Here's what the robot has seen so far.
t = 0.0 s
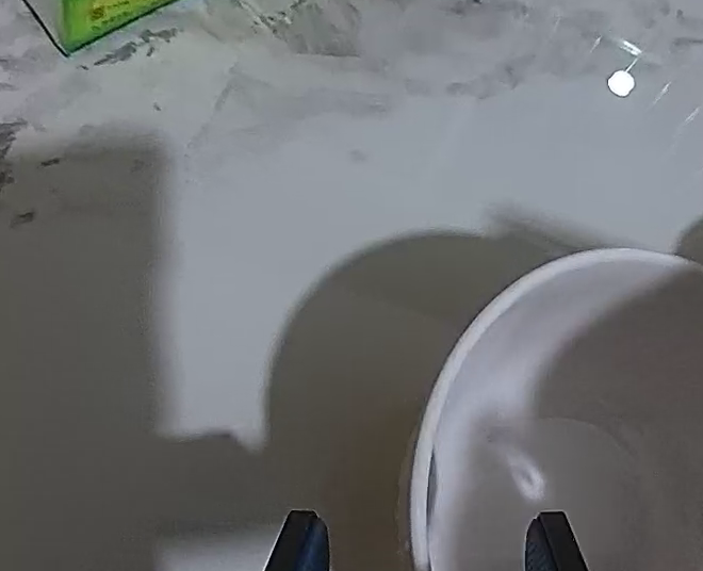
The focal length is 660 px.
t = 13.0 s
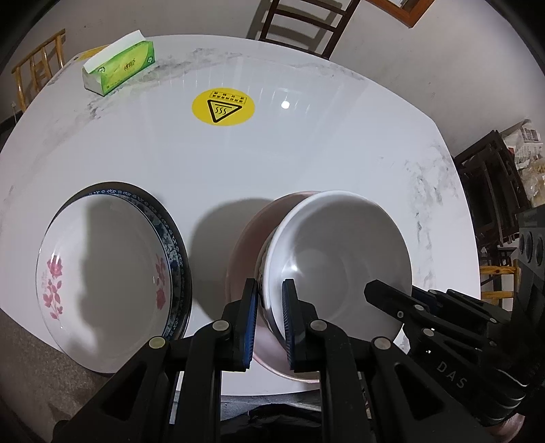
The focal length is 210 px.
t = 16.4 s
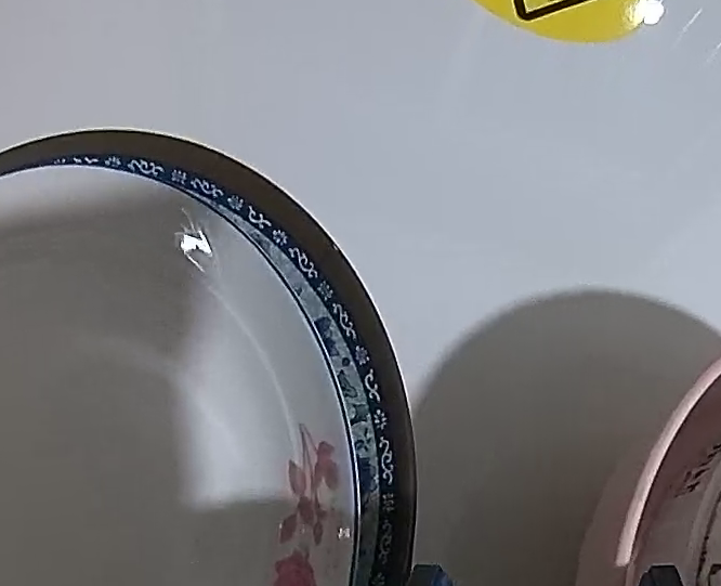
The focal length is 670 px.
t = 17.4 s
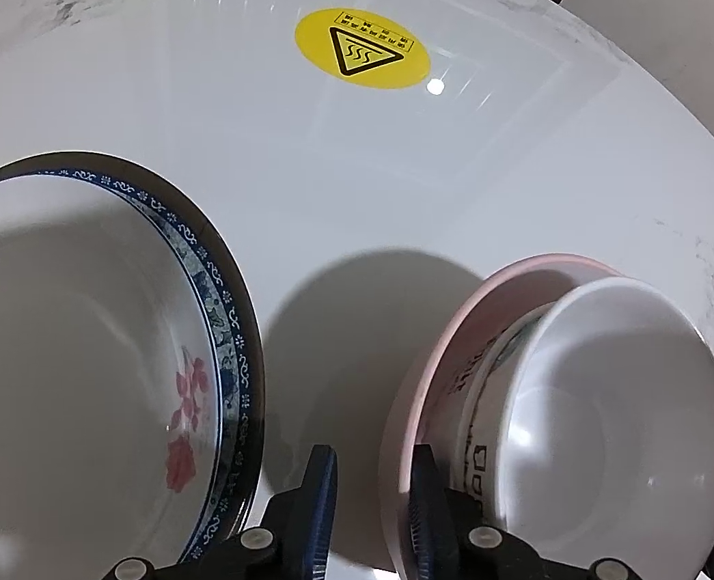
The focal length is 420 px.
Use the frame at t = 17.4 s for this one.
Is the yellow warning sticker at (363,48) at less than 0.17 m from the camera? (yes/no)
No
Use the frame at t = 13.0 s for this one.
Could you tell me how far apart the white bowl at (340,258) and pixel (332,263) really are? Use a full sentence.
The estimated distance from pixel (332,263) to the white bowl at (340,258) is 0.008 m.
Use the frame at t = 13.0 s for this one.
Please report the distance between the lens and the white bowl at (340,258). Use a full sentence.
The z-distance from the camera to the white bowl at (340,258) is 0.170 m.
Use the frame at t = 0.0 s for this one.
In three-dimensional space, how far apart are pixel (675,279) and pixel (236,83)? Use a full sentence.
Pixel (675,279) and pixel (236,83) are 0.151 m apart.
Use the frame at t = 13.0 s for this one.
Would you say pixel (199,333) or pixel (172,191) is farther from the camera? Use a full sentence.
Seen from the camera, of pixel (199,333) and pixel (172,191) the further one is pixel (172,191).
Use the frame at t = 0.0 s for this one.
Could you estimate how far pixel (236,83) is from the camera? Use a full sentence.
The range from the camera to pixel (236,83) is 0.211 m.
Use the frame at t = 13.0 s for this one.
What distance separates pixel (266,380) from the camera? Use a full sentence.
The photo places pixel (266,380) at a depth of 0.186 m.
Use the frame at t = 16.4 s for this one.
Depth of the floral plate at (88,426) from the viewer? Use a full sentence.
Measured from the camera, the floral plate at (88,426) is 0.182 m away.
